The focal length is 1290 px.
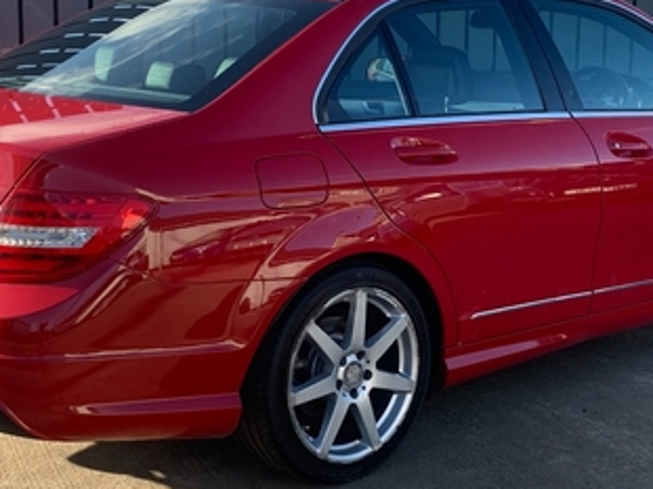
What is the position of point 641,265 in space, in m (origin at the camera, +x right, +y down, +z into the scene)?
(1.22, 0.08, 4.95)

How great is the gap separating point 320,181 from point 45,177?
2.76ft

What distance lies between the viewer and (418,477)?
4.23 metres

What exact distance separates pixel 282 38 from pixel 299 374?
1.06m

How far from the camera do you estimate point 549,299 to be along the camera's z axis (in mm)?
4651

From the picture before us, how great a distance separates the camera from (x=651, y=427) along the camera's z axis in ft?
15.3

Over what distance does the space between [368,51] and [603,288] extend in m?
1.36

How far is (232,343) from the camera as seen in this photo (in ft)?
12.3

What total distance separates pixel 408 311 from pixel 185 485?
0.90m

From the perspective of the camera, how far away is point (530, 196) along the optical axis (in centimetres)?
446

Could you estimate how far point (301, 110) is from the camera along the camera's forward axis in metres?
3.93

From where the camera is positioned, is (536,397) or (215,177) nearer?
(215,177)

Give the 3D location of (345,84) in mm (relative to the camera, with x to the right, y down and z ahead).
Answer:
(60, -506, 4087)

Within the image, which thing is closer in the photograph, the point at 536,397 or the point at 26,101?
the point at 26,101

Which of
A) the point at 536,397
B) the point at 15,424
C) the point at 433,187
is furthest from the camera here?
the point at 536,397

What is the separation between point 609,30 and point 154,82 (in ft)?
6.39

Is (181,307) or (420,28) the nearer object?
(181,307)

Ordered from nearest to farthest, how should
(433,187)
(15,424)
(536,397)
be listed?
(15,424), (433,187), (536,397)

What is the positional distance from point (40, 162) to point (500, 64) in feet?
6.04

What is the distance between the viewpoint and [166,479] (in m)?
4.19

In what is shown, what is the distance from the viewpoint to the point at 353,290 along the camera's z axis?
402cm

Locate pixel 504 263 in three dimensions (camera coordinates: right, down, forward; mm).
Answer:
(616, 65, 4446)

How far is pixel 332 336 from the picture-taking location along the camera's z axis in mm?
4085
